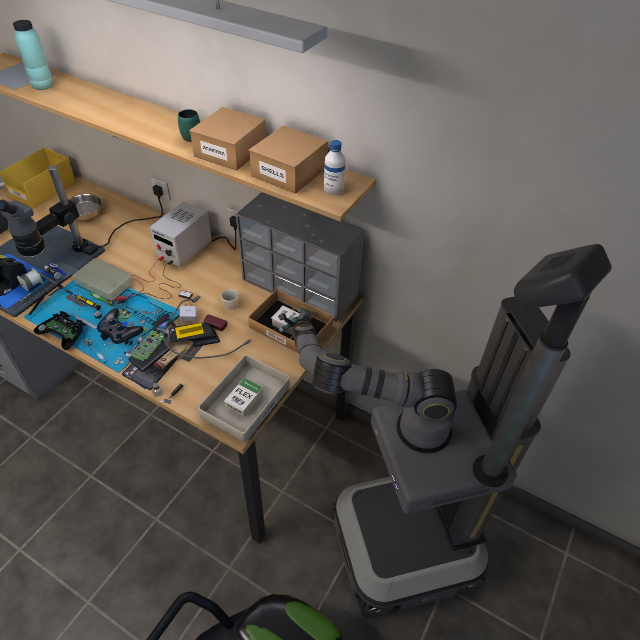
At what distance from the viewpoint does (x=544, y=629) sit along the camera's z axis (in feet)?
6.598

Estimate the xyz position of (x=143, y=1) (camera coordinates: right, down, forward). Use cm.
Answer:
(-39.5, -71.2, 127.7)

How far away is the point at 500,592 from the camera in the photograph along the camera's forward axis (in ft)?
6.863

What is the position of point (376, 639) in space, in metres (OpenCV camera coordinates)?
(0.195, 1.105, 1.976)

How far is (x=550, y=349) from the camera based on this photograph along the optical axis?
108.1 centimetres

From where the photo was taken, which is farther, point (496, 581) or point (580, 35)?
point (496, 581)

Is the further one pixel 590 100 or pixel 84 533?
pixel 84 533

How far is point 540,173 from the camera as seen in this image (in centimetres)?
143.7

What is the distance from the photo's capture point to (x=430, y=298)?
1904 millimetres

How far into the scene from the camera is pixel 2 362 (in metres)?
2.467

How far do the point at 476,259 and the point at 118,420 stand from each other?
5.681ft

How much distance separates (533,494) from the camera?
2.283m

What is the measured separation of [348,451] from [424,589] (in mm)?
694

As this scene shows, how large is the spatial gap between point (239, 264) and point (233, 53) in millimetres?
750

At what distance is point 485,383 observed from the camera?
5.027 ft

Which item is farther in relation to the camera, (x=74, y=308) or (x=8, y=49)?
(x=8, y=49)

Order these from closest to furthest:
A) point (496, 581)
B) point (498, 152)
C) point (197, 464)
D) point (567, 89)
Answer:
point (567, 89), point (498, 152), point (496, 581), point (197, 464)

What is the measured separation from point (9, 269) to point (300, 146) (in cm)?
112.2

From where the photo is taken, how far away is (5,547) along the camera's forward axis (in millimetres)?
2162

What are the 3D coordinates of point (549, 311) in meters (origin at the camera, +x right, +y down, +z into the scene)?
(0.677, -0.025, 1.687)

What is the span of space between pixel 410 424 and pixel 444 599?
98.2cm

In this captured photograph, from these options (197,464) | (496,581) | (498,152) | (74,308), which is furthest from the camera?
(197,464)

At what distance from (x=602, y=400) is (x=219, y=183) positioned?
58.82 inches
